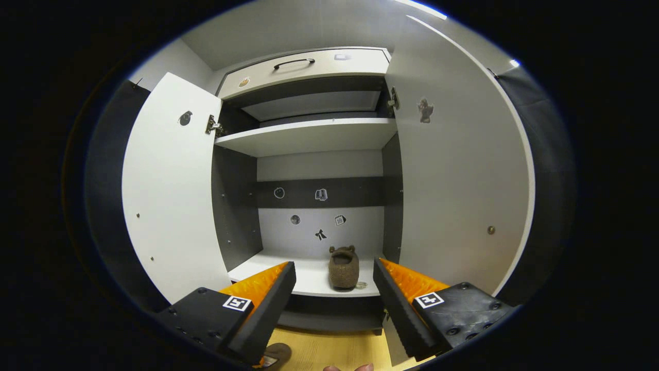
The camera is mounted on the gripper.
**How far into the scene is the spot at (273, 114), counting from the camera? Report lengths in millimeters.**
About 546 mm from the camera.

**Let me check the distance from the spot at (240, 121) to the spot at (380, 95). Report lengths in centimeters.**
Approximately 47.9 cm.

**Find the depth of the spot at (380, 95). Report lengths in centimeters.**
About 42.7 cm.

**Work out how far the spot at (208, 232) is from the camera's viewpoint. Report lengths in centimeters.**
32.2 cm.

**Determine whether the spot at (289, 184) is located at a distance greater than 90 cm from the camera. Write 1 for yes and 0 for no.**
0

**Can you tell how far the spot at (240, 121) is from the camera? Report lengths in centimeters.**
Estimated at 46.4 cm.

